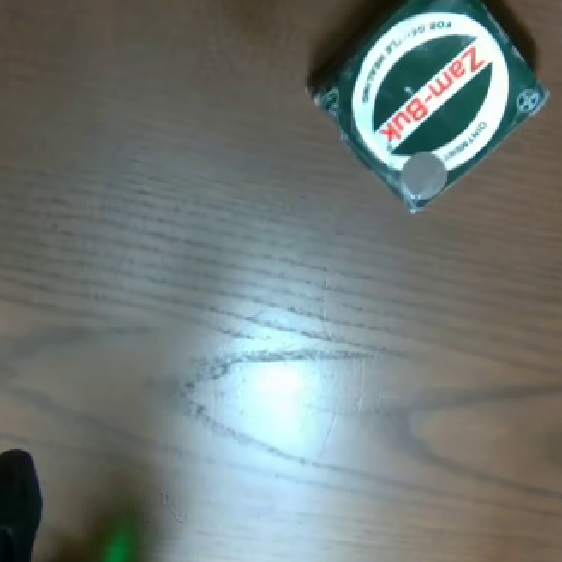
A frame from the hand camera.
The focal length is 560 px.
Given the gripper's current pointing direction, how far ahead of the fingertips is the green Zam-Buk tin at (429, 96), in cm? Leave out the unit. 13.6
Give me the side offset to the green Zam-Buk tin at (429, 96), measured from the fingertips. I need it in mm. 45 to the right
